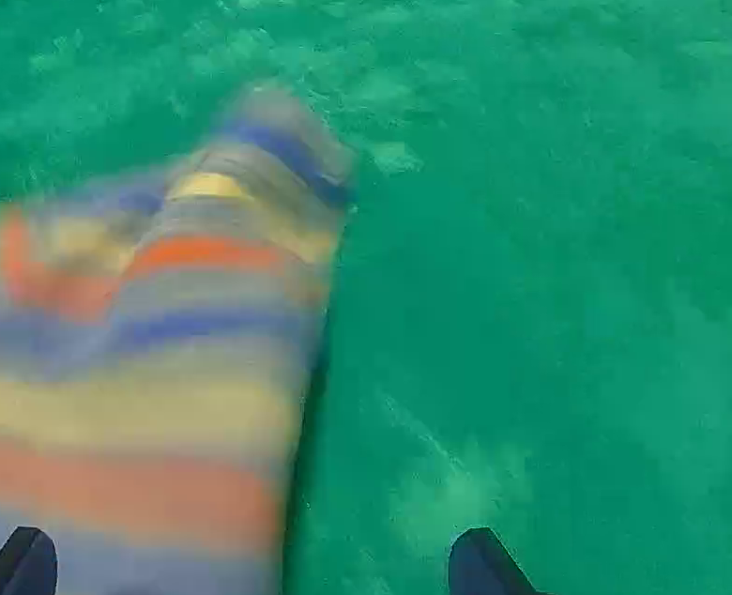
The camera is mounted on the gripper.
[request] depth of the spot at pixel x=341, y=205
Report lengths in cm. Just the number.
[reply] 24.7
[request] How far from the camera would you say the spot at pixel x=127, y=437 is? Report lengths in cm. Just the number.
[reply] 16.2
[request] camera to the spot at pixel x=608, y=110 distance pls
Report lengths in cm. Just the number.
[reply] 28.9
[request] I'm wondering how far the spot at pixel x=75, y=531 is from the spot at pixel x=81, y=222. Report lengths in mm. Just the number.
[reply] 143
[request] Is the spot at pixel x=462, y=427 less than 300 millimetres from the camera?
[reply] Yes
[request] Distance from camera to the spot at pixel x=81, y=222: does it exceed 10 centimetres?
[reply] Yes
